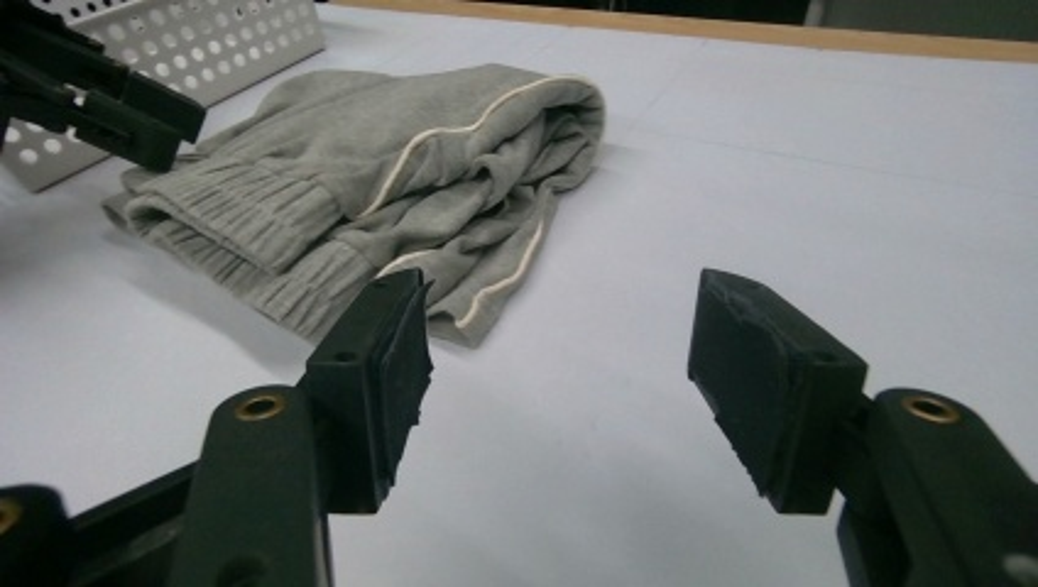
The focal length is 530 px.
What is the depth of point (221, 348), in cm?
22.9
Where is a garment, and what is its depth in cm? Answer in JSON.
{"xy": [405, 160], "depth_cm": 23.9}
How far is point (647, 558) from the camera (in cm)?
15.1
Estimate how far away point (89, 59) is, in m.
0.27
